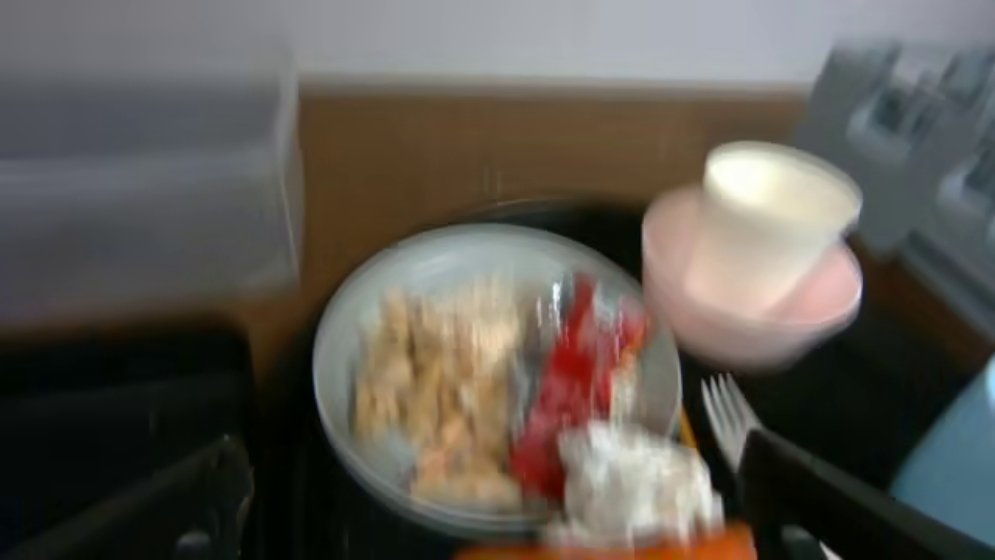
- Left or right: which way must the jaws travel to line up with the plate located at <345, 361>?
- left
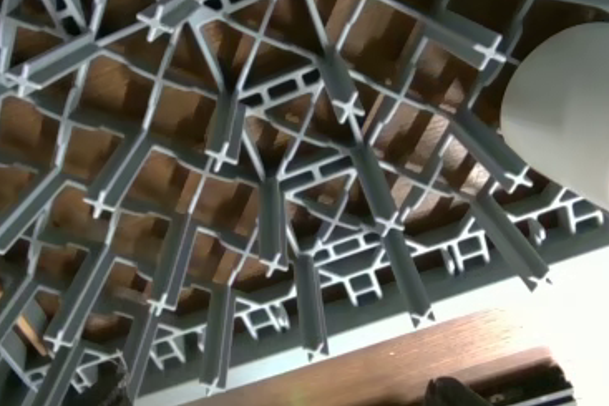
- Left or right: which way must the jaws travel to line up with the dishwasher rack located at <253, 158>?
- left
